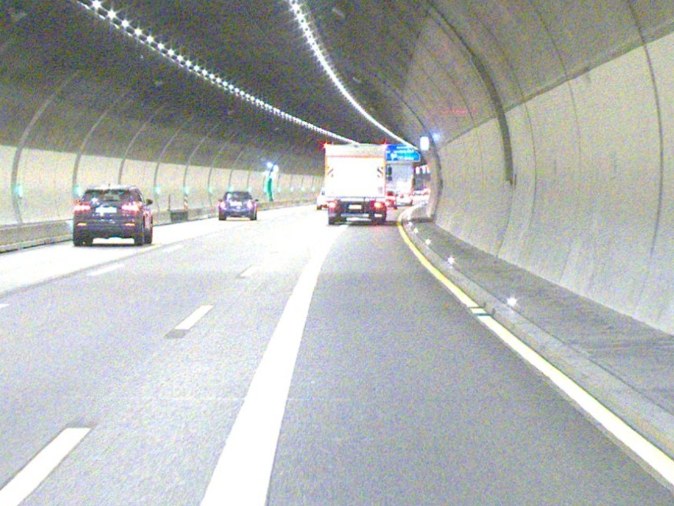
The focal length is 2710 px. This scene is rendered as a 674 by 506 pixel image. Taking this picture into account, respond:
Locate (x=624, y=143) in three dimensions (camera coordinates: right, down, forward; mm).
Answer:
(3824, -1443, 35942)

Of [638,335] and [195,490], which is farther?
[638,335]

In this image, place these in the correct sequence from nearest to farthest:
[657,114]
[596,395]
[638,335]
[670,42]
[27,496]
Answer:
[27,496]
[596,395]
[638,335]
[670,42]
[657,114]

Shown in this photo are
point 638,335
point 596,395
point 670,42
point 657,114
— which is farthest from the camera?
point 657,114

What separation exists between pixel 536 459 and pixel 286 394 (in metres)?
4.65

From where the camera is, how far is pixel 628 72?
3391cm

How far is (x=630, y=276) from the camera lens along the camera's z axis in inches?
1301

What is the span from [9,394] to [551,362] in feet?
20.7

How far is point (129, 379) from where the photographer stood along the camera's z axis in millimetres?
21167

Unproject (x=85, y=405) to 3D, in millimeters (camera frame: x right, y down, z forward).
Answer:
(-1728, 1038, 18657)

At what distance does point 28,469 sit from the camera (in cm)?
1438

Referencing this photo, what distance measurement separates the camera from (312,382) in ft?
69.9

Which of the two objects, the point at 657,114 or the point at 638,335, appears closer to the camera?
the point at 638,335

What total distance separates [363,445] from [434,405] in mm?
3034

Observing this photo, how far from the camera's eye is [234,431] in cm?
1689

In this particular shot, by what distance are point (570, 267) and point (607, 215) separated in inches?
153

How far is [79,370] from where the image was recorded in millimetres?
22323

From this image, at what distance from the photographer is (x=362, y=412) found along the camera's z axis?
60.2 feet

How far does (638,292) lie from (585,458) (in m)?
16.5

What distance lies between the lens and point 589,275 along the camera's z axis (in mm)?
38821

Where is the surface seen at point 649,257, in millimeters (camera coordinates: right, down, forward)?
(3638, 51, 31537)

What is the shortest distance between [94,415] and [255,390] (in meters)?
2.67
